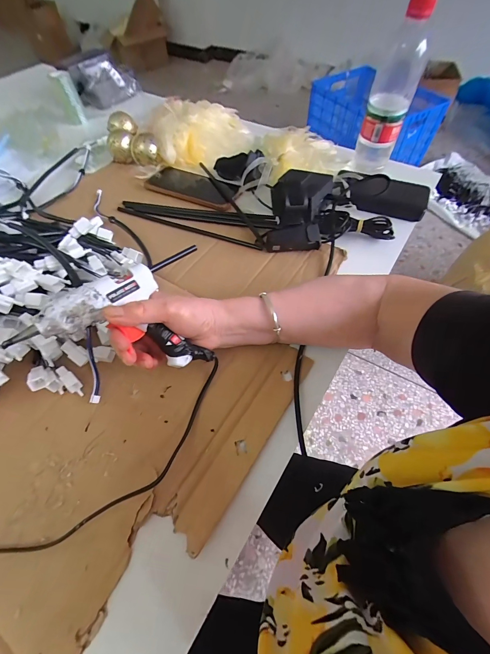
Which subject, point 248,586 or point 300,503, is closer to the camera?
point 300,503

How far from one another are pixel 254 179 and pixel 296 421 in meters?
0.421

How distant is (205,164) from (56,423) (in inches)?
20.87

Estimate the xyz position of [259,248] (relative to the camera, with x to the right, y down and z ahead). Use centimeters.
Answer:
(2.3, -11.7, 43.1)

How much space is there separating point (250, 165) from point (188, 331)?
38.0 centimetres

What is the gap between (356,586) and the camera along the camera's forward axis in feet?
0.621

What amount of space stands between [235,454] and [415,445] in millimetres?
163

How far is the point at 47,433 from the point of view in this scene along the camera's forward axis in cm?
29.6

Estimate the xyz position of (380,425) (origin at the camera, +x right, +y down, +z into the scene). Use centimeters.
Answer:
(51.7, 37.8, 103.5)

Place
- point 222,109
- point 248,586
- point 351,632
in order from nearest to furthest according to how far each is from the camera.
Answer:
point 351,632 → point 222,109 → point 248,586

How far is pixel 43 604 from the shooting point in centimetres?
22.0

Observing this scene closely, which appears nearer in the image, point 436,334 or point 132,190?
point 436,334

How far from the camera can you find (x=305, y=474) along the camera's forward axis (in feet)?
1.570

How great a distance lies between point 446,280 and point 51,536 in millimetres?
1428

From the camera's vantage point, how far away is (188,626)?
210 millimetres

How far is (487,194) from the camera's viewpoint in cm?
180.6

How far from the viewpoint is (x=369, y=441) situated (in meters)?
1.004

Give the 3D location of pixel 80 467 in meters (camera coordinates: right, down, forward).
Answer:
(-0.162, 0.140, 0.273)

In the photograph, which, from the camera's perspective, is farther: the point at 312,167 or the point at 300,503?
the point at 312,167

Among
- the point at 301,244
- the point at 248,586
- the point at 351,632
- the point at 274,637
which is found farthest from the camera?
the point at 248,586

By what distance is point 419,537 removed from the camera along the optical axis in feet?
0.580

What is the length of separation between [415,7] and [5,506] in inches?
29.61

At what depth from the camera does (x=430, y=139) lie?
1.816 metres
